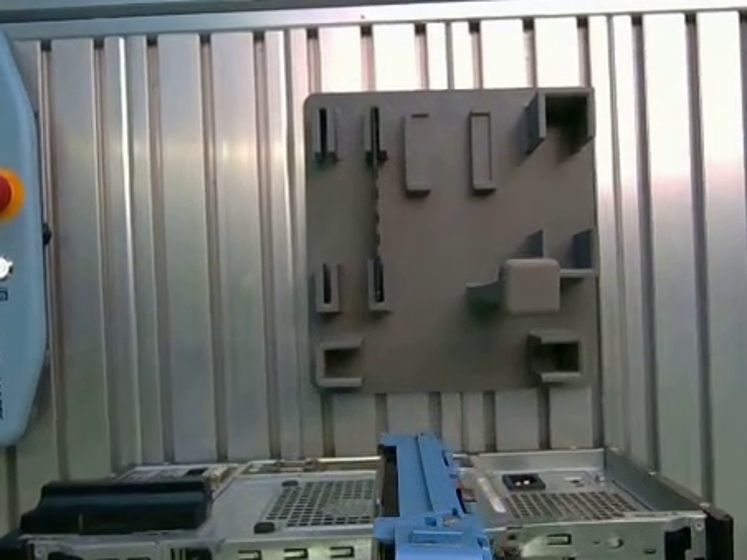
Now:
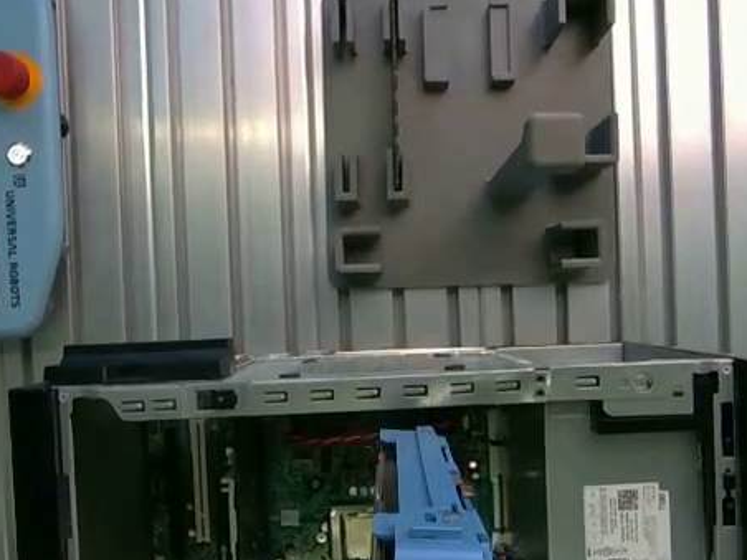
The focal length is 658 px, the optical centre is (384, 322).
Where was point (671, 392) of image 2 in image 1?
[643, 550]
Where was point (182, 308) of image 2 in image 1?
[165, 412]
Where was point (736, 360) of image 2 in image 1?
[708, 516]
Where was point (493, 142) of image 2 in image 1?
[475, 248]
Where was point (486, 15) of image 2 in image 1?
[468, 123]
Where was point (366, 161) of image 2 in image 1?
[347, 268]
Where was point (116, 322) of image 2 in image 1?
[100, 427]
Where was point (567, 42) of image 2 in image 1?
[548, 146]
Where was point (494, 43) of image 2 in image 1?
[476, 151]
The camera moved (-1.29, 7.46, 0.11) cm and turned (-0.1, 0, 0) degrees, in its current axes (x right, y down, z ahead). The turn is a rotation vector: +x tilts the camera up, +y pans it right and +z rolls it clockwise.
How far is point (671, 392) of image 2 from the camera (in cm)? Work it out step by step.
Same point in image 1: (643, 550)
Lens distortion: small
With the camera's turn undone = (643, 550) rotated by (0.1, 0, 0) degrees = (643, 549)
Shift in y = 549 - 392 = 157 px
Pixels from centre = 549 - 322 = 227 px
Depth = (focal length * move down - pixels from centre * move ahead) / shift = (658 * 7.46 - 227 * 0.11) / 157 = (4908.68 - 24.97) / 157 = 4883.71 / 157 = 31.1 cm
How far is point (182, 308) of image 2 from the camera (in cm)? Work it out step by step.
Same point in image 1: (165, 412)
Lens distortion: small
With the camera's turn undone = (165, 412) rotated by (0.1, 0, 0) degrees = (165, 411)
Shift in y = 411 - 308 = 103 px
Pixels from centre = 411 - 322 = 89 px
Depth = (focal length * move down - pixels from centre * move ahead) / shift = (658 * 7.46 - 89 * 0.11) / 103 = (4908.68 - 9.79) / 103 = 4898.89 / 103 = 47.6 cm
